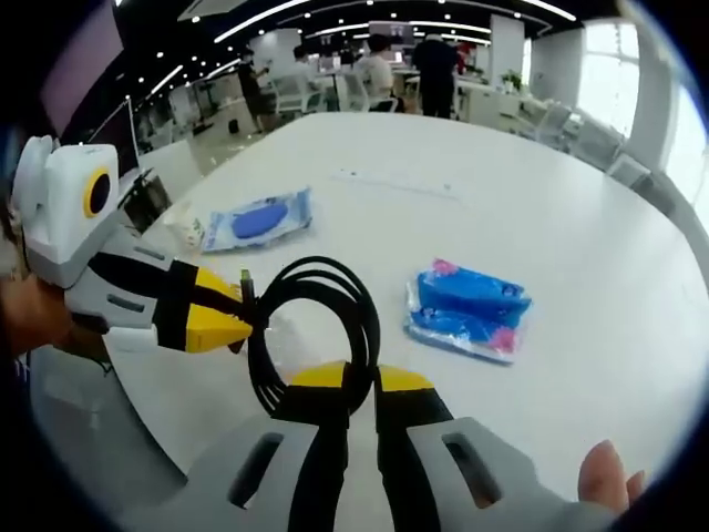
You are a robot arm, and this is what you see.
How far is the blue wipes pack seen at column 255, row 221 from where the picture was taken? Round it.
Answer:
37 cm
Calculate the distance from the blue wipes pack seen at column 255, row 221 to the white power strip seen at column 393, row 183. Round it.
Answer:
27 cm
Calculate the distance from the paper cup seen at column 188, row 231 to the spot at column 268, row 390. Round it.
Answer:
33 cm
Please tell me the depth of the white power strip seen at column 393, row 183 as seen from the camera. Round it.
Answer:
44 cm
